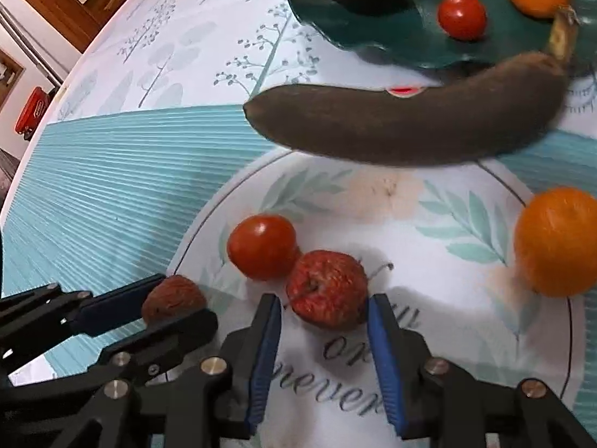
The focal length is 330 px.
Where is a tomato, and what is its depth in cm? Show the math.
Position in the image: (263, 244)
Edge pixels: (228, 255), (296, 240)
Size in the image = √((296 - 228)² + (255 - 240)²) = 70 px
Physical size ≈ 3.0 cm
Distance = focal length · physical size / size in the image = 330 · 3.0 / 70 = 14.1 cm
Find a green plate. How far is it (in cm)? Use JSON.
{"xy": [410, 36], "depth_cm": 16.7}
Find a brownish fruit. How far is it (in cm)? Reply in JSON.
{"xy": [176, 294], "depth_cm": 13.3}
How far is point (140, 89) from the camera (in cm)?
25.8
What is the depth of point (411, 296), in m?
0.125
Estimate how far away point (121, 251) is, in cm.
18.7
